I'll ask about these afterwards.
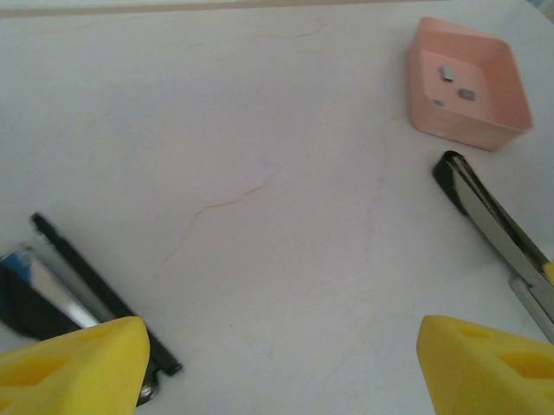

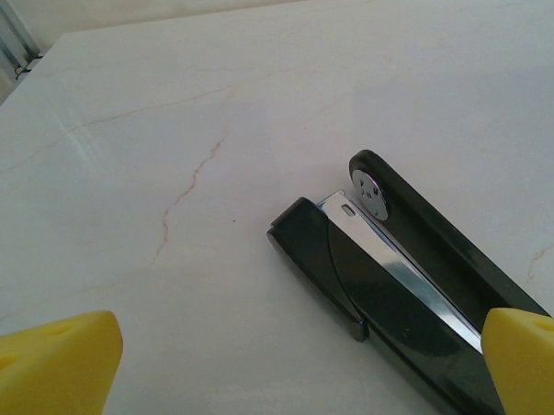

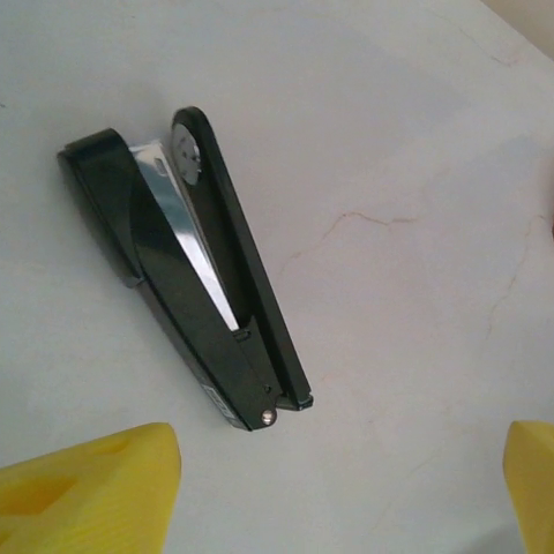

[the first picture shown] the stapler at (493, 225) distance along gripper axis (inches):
8.3
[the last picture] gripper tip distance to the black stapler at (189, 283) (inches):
4.8
